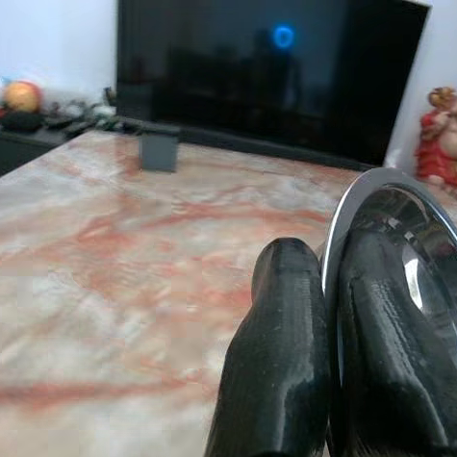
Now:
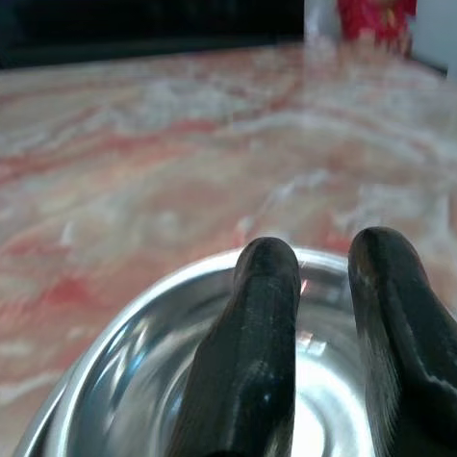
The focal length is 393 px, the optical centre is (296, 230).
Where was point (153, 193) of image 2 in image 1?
hidden
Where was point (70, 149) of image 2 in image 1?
[232, 209]
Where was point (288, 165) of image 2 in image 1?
hidden
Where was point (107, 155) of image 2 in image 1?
[257, 219]
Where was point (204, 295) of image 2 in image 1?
hidden
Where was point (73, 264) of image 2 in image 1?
[247, 279]
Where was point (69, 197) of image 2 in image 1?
[237, 240]
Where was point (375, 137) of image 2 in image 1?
hidden
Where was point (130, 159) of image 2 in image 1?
[272, 226]
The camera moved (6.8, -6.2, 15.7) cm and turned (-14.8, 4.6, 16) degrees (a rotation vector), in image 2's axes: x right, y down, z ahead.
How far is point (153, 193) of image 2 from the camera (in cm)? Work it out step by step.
In image 1: hidden, so can't triangulate
Estimated depth: about 34.3 cm
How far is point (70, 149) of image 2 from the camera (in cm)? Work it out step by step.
In image 1: (232, 209)
Lens distortion: small
Corrected for the turn = (232, 209) rotated by (14.8, -4.6, -16) degrees = (178, 128)
Shift in x = 178 - 70 = 108 px
Pixels from centre = 178 - 296 = -118 px
Depth = (focal length * move right - pixels from centre * move ahead) / shift = (393 * 6.8 - (-118) * 15.7) / 108 = (2672.4 - (-1852.6)) / 108 = 4525 / 108 = 41.9 cm
